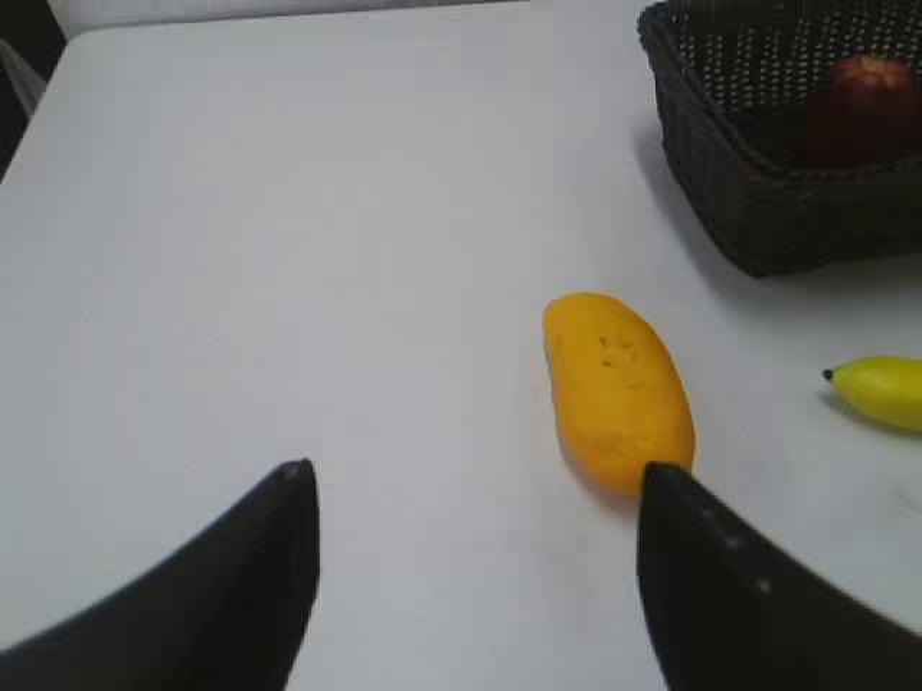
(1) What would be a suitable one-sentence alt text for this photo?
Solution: Two dark gripper fingers reach over a white table with fruit-like objects and a dark basket on it.
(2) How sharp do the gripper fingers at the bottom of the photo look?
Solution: They look blurry and out of focus.
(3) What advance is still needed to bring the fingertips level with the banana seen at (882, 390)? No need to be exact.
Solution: 25 centimeters
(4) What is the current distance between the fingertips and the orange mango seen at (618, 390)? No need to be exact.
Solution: 25 centimeters
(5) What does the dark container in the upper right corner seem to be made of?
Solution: It seems to be made of a woven material, possibly plastic or wicker.
